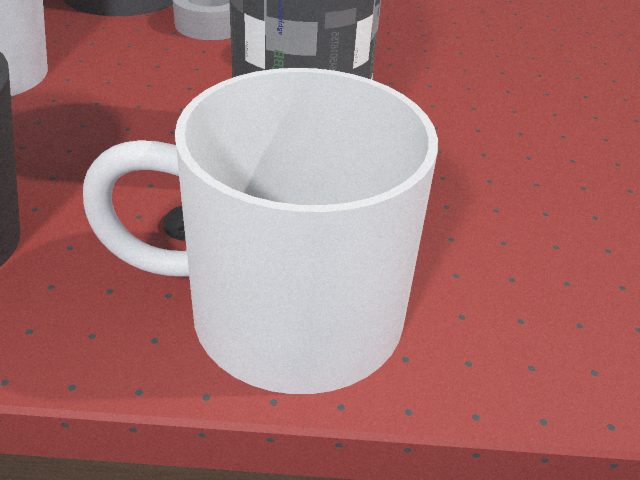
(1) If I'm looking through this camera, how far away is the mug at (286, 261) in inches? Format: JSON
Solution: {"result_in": 8.1}
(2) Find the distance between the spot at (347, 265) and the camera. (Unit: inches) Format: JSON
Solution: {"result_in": 8.3}
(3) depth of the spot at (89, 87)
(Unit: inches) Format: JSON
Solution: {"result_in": 15.9}
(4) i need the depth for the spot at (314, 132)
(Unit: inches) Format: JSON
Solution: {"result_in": 10.7}
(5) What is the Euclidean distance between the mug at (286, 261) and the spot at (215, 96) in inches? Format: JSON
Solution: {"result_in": 2.8}
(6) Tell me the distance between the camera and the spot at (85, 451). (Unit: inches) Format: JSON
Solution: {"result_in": 9.9}
